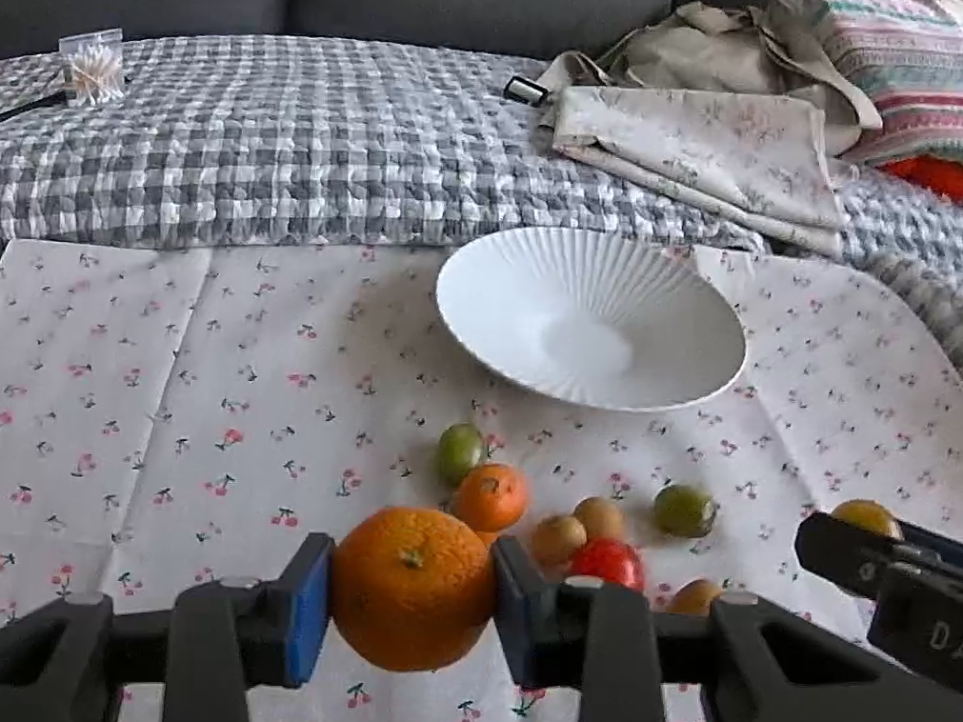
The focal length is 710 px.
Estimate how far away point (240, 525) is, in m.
0.354
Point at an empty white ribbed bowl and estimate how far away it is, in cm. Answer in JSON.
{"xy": [519, 279], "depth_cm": 50.8}
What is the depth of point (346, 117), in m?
0.616
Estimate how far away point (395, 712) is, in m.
0.281
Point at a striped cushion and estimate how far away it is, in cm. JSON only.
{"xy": [920, 66], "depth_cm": 63.4}
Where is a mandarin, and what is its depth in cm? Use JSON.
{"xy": [490, 496], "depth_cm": 34.6}
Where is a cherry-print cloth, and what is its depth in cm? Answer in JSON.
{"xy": [117, 431], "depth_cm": 39.7}
